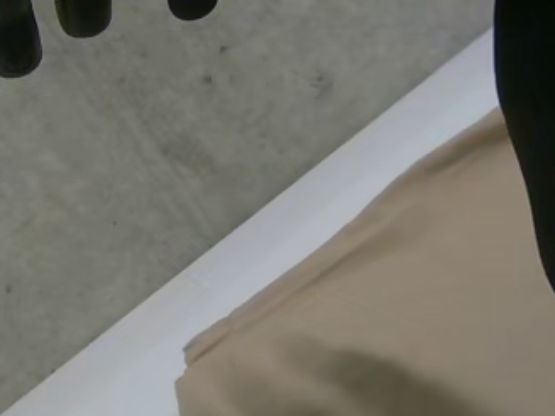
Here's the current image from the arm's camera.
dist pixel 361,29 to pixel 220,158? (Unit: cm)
22.6 centimeters
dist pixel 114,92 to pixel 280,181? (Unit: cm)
20.5 centimeters
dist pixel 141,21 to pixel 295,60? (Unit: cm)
17.6 centimeters
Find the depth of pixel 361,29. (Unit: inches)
31.4 inches
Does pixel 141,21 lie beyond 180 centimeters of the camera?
no
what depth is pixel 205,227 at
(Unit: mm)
724 millimeters
